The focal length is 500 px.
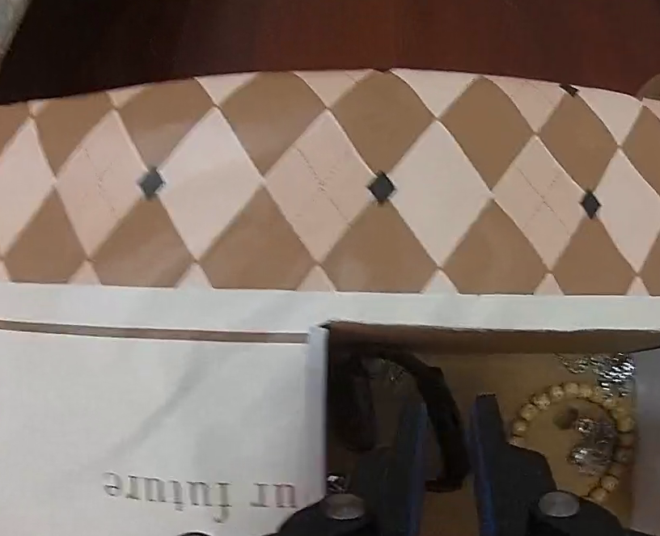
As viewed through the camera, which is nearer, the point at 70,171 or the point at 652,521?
the point at 652,521

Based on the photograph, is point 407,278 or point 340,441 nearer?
point 340,441

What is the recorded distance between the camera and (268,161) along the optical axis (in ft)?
0.825

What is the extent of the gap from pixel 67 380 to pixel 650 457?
30.5cm

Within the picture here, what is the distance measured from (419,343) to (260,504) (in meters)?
0.109

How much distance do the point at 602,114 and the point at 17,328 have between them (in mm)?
366

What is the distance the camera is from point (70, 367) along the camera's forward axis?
0.225 meters

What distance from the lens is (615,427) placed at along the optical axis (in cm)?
22.5

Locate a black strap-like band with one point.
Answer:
(356, 394)

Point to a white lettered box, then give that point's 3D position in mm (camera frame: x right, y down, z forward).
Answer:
(113, 403), at (-109, 64, 222)

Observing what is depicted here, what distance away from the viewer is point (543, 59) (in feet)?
2.665

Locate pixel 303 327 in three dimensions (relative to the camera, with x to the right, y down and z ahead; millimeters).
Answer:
(-13, 28, 234)

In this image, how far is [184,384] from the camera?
0.742ft

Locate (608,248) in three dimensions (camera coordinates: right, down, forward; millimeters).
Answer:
(157, -12, 250)

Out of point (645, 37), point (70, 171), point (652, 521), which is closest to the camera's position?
point (652, 521)

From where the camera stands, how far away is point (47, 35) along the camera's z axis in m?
0.776

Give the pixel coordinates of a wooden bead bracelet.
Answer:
[621, 435]

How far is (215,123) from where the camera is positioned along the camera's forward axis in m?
0.255

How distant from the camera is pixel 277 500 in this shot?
21.6cm

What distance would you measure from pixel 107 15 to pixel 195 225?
79.9 centimetres
